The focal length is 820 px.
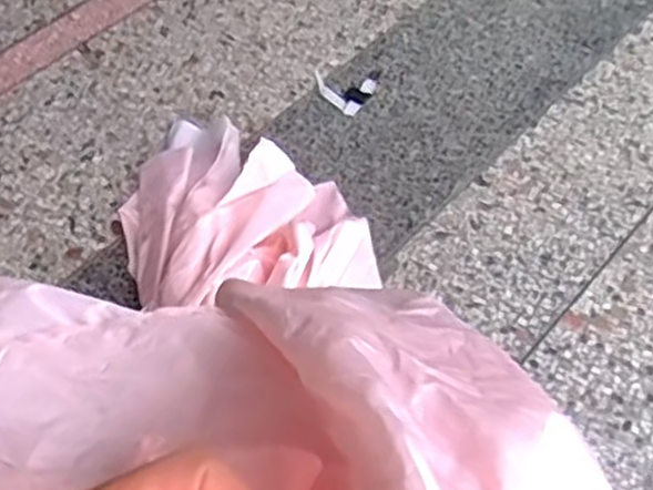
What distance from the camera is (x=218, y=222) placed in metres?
0.911

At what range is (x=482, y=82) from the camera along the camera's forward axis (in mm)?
1179

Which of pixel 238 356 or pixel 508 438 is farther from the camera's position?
pixel 238 356

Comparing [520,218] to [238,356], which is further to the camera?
[520,218]

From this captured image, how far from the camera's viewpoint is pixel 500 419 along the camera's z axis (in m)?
0.332

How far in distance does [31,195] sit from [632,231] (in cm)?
76.5

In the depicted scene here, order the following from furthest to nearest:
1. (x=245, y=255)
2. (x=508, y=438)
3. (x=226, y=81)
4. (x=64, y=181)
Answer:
(x=226, y=81), (x=64, y=181), (x=245, y=255), (x=508, y=438)

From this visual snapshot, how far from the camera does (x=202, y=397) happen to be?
1.559 feet

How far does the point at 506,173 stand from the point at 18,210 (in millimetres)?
630

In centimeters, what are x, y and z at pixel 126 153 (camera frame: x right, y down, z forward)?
(-26.2, -12.0, 106.7)

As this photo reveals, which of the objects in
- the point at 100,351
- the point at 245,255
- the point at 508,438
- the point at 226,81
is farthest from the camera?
the point at 226,81

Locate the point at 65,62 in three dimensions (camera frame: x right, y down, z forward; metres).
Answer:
(-0.363, -0.254, 1.131)

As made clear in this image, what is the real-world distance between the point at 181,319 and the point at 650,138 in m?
0.870

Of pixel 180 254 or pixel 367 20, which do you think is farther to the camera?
pixel 367 20

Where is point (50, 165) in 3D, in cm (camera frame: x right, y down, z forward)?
(-35.5, -10.2, 104.1)

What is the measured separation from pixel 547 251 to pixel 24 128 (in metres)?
0.695

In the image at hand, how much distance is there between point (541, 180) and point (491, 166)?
68mm

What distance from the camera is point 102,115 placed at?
3.585 feet

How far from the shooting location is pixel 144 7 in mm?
1204

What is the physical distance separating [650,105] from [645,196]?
0.531ft

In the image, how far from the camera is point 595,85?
1.194m

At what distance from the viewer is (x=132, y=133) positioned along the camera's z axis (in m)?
1.085

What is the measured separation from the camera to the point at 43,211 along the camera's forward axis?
1004 mm
